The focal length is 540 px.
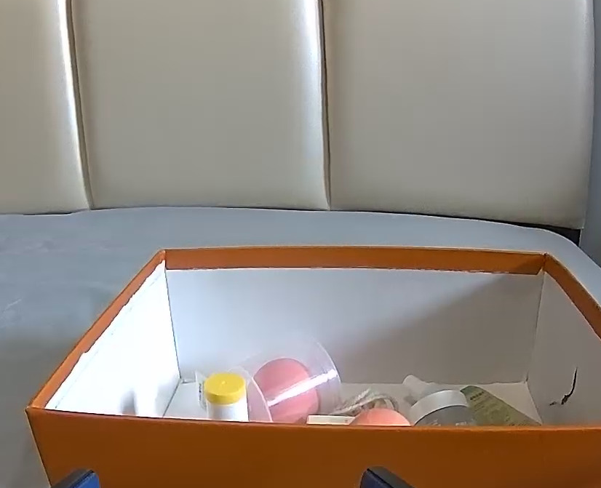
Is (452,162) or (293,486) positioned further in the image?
(452,162)

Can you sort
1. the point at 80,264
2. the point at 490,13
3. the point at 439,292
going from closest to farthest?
the point at 439,292
the point at 80,264
the point at 490,13

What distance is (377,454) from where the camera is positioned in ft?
0.63

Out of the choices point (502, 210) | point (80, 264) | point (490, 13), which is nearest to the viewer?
point (80, 264)

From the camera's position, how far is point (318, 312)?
412 millimetres

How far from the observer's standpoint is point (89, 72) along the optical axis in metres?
0.95

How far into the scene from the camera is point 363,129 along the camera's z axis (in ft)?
3.00

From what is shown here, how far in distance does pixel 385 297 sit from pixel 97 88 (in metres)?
0.79

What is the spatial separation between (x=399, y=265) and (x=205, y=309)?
152 millimetres

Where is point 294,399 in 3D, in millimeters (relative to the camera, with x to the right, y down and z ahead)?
(-3, 101, 345)

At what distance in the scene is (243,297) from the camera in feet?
1.35

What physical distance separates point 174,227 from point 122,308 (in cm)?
58.2

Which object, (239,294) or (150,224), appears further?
(150,224)

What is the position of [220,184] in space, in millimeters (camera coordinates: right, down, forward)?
(-143, -111, 986)

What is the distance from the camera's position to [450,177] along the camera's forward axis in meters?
0.92

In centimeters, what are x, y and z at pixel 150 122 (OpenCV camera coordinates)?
(-26.9, -23.2, 97.0)

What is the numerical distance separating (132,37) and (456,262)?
781mm

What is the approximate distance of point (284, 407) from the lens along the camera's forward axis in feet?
1.12

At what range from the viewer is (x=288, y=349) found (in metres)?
0.42

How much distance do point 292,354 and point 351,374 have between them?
0.05m

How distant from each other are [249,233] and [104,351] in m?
0.56

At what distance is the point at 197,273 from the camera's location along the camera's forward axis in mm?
407

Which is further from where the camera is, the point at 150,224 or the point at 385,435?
the point at 150,224
